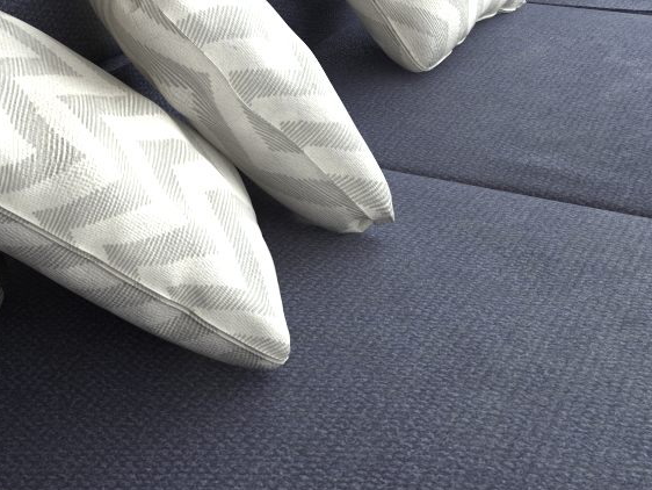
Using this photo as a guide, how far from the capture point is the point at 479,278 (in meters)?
1.08

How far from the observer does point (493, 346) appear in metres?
0.95

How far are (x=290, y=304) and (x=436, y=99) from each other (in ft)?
1.99

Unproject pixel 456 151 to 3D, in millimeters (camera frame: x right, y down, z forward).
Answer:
(175, -126, 1375)

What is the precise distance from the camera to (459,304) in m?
1.02

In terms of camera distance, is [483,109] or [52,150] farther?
[483,109]

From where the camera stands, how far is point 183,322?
86cm

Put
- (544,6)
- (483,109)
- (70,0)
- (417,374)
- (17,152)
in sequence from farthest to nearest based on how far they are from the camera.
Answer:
(544,6)
(483,109)
(70,0)
(417,374)
(17,152)

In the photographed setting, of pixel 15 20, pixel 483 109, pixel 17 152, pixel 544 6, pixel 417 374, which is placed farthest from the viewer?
pixel 544 6

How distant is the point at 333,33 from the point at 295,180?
0.83 metres

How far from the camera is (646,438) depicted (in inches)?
33.3

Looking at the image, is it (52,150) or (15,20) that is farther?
(15,20)

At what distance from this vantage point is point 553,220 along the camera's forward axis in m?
1.20

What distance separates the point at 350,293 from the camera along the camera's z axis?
1.03 meters

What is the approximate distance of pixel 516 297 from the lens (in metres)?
1.04

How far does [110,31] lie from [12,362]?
1.17ft

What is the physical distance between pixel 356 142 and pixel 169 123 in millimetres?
227

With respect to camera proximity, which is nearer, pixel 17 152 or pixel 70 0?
pixel 17 152

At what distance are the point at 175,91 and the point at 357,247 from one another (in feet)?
0.87

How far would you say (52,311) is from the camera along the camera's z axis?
3.39 ft

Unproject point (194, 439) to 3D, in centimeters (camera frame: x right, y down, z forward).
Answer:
(-11, 16, 85)

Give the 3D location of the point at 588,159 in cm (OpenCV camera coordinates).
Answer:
(34, -11, 134)

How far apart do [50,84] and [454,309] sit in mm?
436
